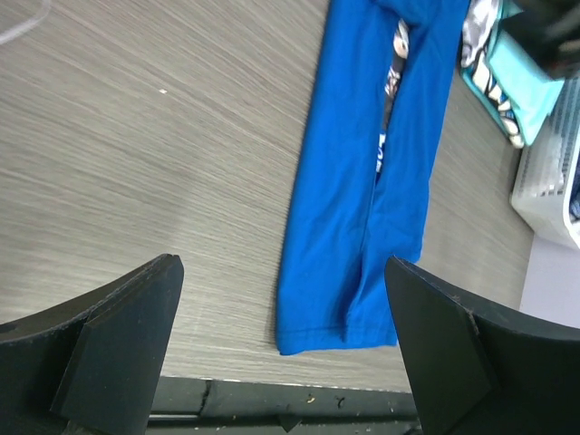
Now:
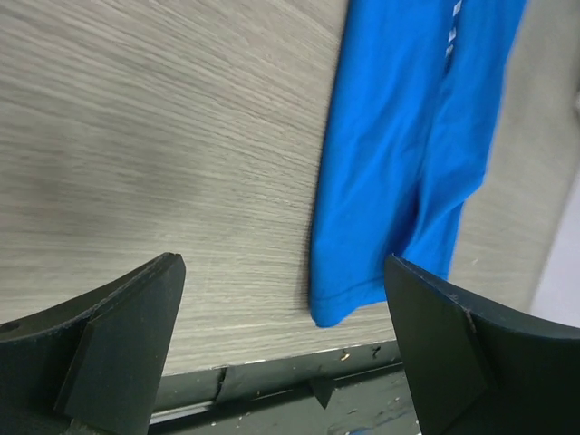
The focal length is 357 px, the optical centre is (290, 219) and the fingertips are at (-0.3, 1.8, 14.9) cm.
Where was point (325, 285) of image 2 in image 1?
[287, 321]
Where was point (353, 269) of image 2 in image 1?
[311, 315]
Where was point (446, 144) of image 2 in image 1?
[384, 227]
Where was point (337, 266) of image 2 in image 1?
[297, 310]
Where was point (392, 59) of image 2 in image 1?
[336, 169]
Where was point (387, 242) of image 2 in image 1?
[339, 298]
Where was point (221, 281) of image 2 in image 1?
[210, 310]
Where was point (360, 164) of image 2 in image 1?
[314, 237]
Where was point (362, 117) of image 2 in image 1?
[315, 206]
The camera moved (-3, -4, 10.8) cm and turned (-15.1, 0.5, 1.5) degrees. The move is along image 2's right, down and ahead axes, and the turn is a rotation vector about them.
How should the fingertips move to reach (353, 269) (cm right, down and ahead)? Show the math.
Same point in image 1: (311, 315)
Lens distortion: small
Without the rotation = (311, 315) rotated by (15.1, -0.5, -1.5) degrees = (308, 218)
Disparity in y = 218 - 269 = -51 px
Pixels from centre = 218 - 219 = -1 px
Depth = (focal length · move down - pixels from centre · move ahead) / disparity = (357 · (-4) - (-1) · 10.8) / (-51) = (-1428 - (-10.8)) / (-51) = -1417.2 / (-51) = 27.8 cm
Right of the camera = (x - centre x) · depth / focal length = (353 - 290) · 27.8 / 357 = 4.9 cm
Down from the camera = (y - centre y) · depth / focal length = (269 - 219) · 27.8 / 357 = 3.9 cm
From the fingertips = (right, down, depth) - fingertips = (4.9, 3.9, 27.8) - (-0.3, 1.8, 14.9) = (5.2, 2.1, 12.9) cm
Is that point where the fingertips would close? no
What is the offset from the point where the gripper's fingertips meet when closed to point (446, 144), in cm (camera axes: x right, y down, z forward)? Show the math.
Same point in image 1: (384, 227)
Lens distortion: small
Without the rotation = (384, 227) rotated by (15.1, -0.5, -1.5) degrees = (382, 129)
Disparity in x = 382 - 446 = -64 px
Pixels from centre = 382 - 290 = 92 px
Depth = (focal length · move right - pixels from centre · move ahead) / disparity = (357 · (-3) - 92 · 10.8) / (-64) = (-1071 - 993.6) / (-64) = -2064.6 / (-64) = 32.3 cm
Right of the camera = (x - centre x) · depth / focal length = (446 - 290) · 32.3 / 357 = 14.1 cm
Down from the camera = (y - centre y) · depth / focal length = (144 - 219) · 32.3 / 357 = -6.8 cm
From the fingertips = (right, down, depth) - fingertips = (14.1, -6.8, 32.3) - (-0.3, 1.8, 14.9) = (14.4, -8.6, 17.4) cm
Is that point where the fingertips would close? no
